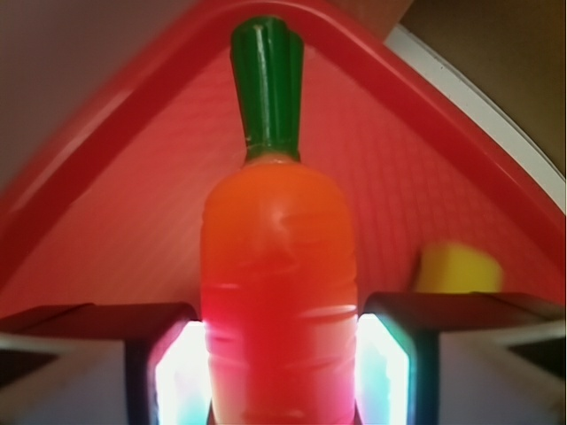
> Estimate the true distance between point (482, 102) and point (149, 242). I need it in cm. No need to be exact.
22 cm.
> Estimate the true distance between point (524, 189) and point (364, 247). I need it in cm. No need to be exact.
10 cm.
> Estimate the true distance between point (513, 274) and point (144, 50). I need it in cm. No need to be exact.
24 cm.
> I want to know how far point (524, 189) is from the camera. I need it in cm. No need to be exact.
16 cm.
